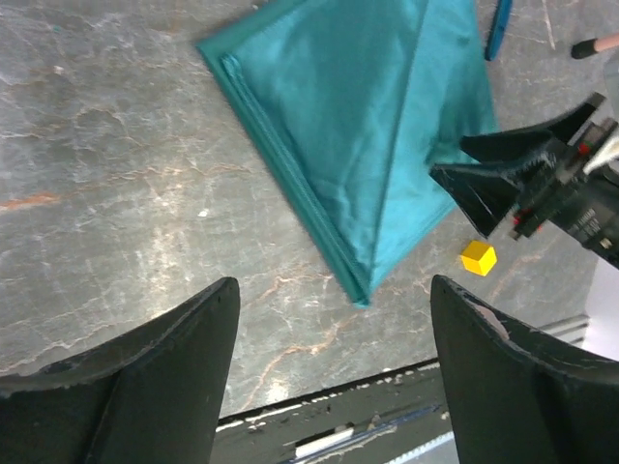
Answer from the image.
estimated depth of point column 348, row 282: 14 inches
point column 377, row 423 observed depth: 17 inches
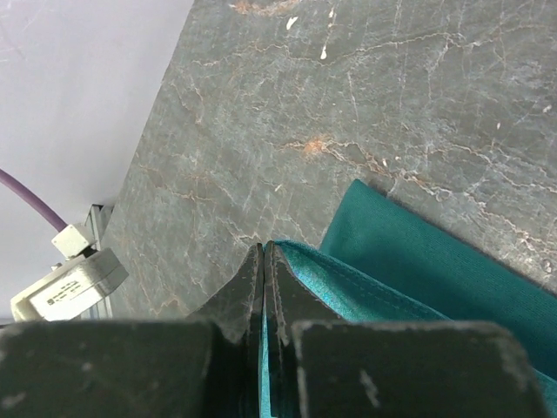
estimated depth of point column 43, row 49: 17 inches
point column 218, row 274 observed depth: 11 inches
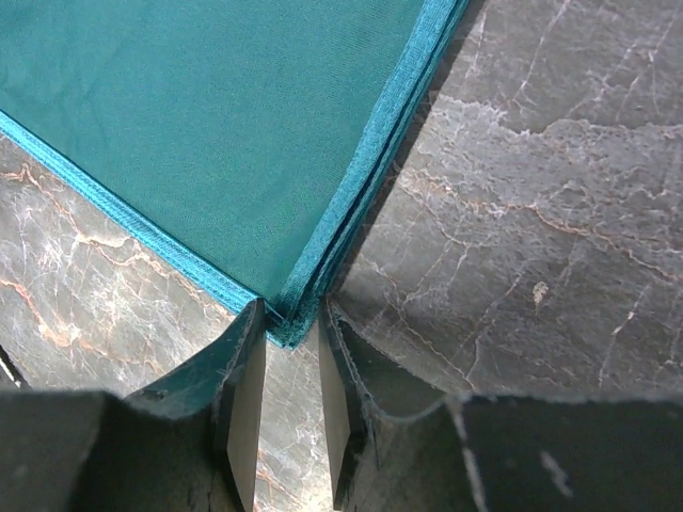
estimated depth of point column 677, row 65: 4 inches
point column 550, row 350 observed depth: 5 inches
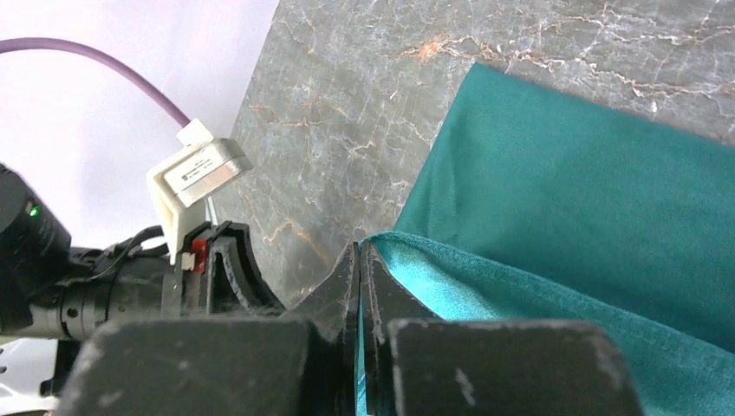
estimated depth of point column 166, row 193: 8 inches
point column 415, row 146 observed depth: 9 inches
